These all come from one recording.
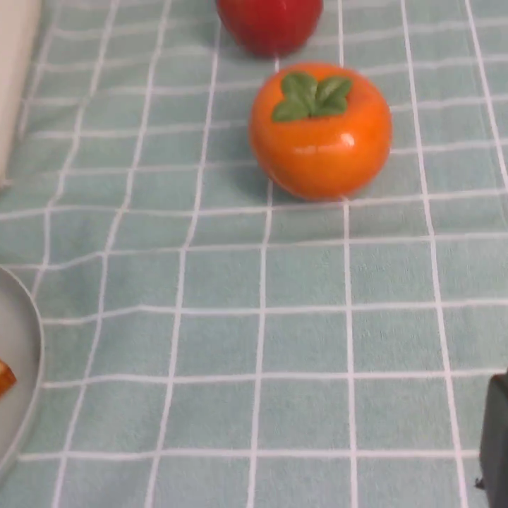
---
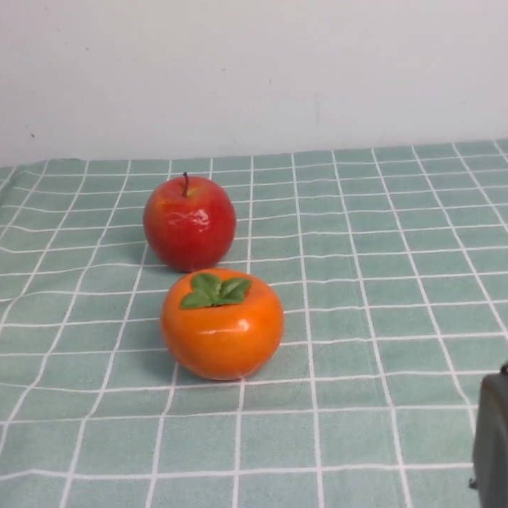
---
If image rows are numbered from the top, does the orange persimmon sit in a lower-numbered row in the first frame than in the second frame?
yes
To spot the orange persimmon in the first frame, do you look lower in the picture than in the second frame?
no
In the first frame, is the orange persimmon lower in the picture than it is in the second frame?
no
